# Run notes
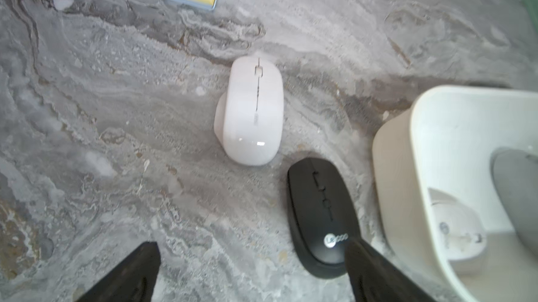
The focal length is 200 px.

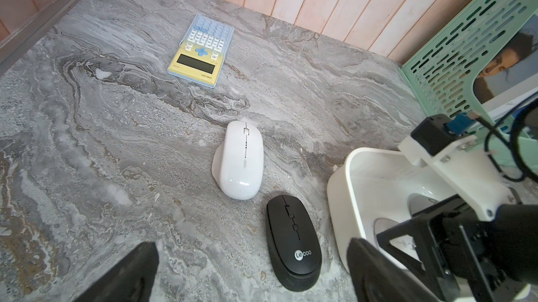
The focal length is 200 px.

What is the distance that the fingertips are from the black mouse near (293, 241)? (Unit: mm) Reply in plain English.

About 153 millimeters.

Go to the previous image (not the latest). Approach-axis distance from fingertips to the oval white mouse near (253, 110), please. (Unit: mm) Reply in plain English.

That'd be 112 millimeters.

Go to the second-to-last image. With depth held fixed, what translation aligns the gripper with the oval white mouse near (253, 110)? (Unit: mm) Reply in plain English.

The offset is 1 millimeter to the right and 20 millimeters up.

